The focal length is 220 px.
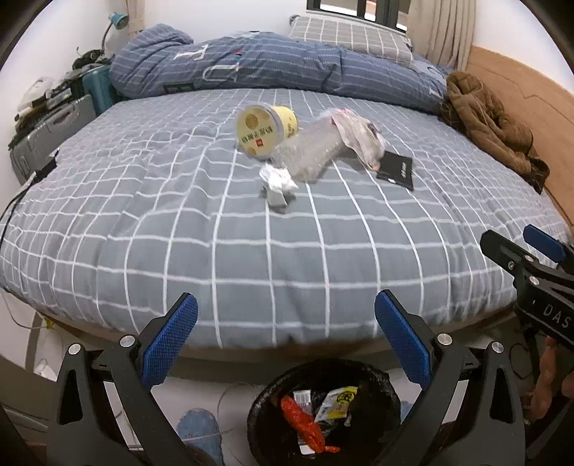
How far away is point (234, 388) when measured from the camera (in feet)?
1.665

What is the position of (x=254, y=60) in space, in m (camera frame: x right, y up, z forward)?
(-0.115, 0.658, 0.634)

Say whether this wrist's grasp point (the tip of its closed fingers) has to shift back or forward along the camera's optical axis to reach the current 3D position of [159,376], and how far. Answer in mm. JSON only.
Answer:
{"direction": "back", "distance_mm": 69}

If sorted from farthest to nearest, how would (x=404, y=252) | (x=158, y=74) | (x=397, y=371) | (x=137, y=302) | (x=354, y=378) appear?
1. (x=158, y=74)
2. (x=397, y=371)
3. (x=354, y=378)
4. (x=404, y=252)
5. (x=137, y=302)

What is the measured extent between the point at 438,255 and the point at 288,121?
0.855 ft

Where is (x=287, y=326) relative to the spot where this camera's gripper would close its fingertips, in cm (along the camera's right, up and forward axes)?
(0.2, -4.2, 4.6)

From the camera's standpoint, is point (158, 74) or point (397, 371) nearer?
point (397, 371)

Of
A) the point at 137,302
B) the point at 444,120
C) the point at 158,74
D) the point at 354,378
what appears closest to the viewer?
the point at 137,302

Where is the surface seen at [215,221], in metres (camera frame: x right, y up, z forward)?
(-0.068, 0.014, 0.210)

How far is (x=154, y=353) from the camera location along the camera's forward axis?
62 millimetres

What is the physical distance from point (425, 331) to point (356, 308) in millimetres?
114

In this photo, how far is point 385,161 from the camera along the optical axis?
32.7 centimetres

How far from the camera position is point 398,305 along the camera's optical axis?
0.090 m

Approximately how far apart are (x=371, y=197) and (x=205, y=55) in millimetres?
877

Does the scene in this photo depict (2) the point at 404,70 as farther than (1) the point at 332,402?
Yes

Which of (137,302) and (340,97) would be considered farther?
(340,97)

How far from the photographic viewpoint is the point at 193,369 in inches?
20.89

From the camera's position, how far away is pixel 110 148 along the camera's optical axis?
0.342 metres

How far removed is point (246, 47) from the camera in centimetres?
61.3

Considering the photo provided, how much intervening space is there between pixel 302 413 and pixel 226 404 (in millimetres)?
237

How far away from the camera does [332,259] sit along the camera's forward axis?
19.0cm

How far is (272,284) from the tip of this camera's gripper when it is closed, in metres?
0.051

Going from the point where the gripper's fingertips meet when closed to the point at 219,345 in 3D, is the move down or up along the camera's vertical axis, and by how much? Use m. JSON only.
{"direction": "down", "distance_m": 0.063}

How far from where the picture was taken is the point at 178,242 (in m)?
0.189

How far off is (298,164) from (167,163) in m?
0.195

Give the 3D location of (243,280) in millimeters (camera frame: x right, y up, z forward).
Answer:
(-35, -38, 179)

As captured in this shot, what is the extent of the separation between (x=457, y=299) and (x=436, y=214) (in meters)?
0.114
